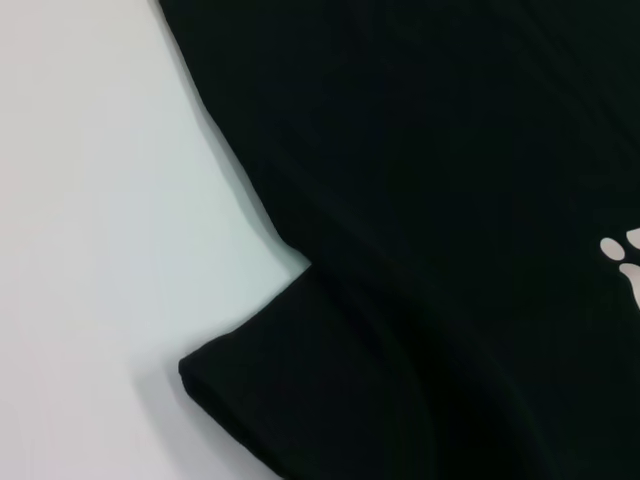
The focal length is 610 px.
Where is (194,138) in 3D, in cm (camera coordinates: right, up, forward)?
(-5.4, 4.7, 27.5)

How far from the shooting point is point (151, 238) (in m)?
0.240

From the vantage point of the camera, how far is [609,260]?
31.2 centimetres

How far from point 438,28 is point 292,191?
174mm

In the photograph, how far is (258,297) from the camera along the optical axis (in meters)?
0.241

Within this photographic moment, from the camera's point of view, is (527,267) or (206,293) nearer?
(206,293)

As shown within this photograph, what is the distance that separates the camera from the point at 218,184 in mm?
265

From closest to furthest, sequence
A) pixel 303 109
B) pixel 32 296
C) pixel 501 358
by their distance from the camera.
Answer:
pixel 32 296 → pixel 501 358 → pixel 303 109

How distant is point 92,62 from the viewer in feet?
0.924

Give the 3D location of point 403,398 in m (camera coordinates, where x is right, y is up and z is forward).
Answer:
(0.035, -0.061, 0.238)

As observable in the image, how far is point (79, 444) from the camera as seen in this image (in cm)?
19.4

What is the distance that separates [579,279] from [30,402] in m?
0.244

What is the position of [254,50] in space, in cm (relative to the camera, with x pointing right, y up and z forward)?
(-3.1, 10.0, 31.6)

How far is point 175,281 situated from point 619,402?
195 millimetres

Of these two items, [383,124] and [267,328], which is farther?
[383,124]

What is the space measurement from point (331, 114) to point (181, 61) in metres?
0.078

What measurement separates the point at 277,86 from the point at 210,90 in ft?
0.115

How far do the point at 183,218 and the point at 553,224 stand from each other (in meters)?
0.187

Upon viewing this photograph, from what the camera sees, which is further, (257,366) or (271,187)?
(271,187)

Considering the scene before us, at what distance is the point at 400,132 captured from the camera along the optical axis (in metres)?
0.318

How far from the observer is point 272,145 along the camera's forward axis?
0.285 meters

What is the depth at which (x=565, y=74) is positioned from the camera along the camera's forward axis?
0.391 m

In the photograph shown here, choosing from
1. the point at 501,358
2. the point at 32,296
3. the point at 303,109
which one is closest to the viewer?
the point at 32,296
